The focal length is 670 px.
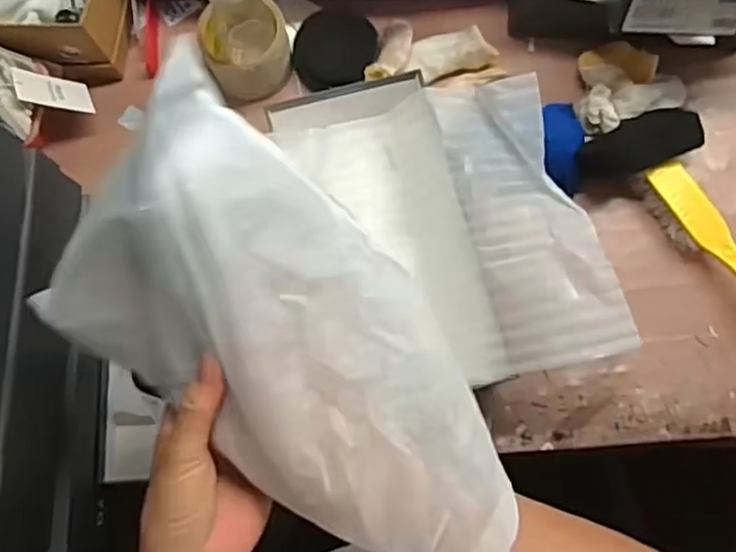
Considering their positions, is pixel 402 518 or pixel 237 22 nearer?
pixel 402 518

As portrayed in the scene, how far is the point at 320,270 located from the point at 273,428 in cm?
8.7

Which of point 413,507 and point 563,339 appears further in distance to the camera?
point 563,339

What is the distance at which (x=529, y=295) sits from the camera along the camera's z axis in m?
0.579

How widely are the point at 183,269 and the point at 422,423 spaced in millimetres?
151

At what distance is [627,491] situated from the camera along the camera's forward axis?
1.319 meters

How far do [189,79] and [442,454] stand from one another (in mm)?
244

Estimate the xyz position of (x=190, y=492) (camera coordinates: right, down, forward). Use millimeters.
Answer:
(-97, 114, 382)

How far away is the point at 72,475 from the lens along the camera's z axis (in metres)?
0.577

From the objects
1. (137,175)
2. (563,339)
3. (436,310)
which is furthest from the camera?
(436,310)

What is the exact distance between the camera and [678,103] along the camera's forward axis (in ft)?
2.247

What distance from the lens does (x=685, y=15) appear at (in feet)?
1.873

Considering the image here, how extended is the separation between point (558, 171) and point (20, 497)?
53.6 centimetres

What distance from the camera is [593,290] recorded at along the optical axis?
56.0cm

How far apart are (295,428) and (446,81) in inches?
17.75

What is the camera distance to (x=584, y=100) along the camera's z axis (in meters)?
0.679

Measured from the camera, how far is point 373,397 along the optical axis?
14.78 inches

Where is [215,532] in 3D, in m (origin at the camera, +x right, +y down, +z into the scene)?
(-0.084, 0.137, 0.389)

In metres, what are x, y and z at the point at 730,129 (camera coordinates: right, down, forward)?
(0.380, -0.157, 0.692)

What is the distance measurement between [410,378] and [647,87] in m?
0.474

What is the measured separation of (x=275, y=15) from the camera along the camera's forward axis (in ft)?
2.073

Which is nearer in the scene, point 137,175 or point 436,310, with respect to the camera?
point 137,175

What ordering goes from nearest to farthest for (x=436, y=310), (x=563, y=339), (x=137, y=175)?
(x=137, y=175), (x=563, y=339), (x=436, y=310)
